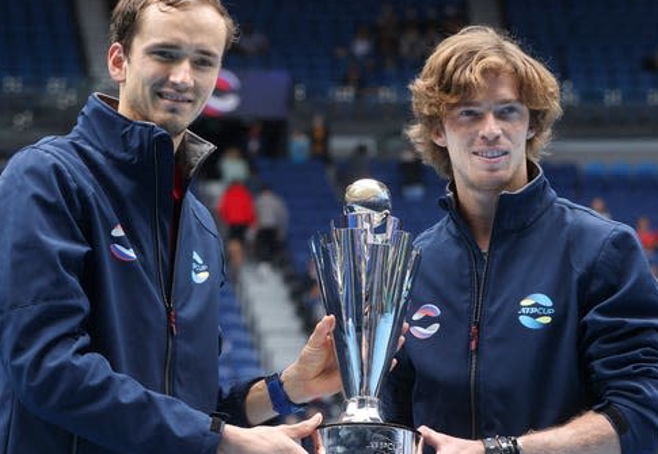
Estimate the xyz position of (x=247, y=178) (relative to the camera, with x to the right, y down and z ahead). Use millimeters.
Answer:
(-993, -596, 16830)

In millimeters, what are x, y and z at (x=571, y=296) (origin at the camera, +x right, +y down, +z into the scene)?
(528, 150, 2991)

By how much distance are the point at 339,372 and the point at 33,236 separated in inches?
30.4

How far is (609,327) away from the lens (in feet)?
9.56

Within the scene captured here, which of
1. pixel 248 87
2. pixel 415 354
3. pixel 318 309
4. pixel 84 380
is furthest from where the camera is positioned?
pixel 248 87

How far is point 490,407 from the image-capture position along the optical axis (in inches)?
117

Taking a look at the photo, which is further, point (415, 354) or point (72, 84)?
point (72, 84)

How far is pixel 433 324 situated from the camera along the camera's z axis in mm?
3113

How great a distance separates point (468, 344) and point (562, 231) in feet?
1.10

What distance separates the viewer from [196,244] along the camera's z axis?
316cm

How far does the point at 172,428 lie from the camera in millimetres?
2655

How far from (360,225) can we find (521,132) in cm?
43

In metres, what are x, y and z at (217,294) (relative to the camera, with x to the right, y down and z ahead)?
(-0.26, 0.16, 3.20)

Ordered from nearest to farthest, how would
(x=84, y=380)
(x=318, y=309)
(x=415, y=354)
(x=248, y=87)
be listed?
(x=84, y=380)
(x=415, y=354)
(x=318, y=309)
(x=248, y=87)

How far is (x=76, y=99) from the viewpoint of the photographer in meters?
18.3

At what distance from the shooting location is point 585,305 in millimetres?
3002

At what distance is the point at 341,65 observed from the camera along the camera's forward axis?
21.1 meters

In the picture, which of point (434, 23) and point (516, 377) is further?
point (434, 23)

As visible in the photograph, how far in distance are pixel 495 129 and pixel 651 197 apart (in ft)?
47.6

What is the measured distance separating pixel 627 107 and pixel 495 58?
17.8 m

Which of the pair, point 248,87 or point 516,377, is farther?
point 248,87

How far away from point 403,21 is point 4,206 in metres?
19.7

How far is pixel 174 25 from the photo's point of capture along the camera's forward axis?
2999mm
